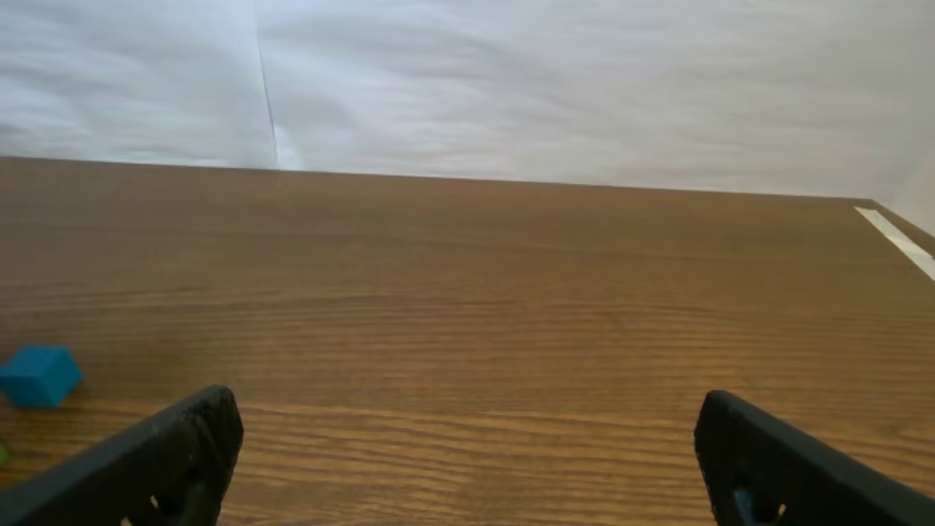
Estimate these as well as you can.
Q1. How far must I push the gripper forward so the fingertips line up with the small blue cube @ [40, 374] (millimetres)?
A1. Approx. 146 mm.

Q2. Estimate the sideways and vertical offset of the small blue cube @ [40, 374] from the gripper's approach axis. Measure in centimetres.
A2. Shift 26.2 cm left and 12.0 cm down.

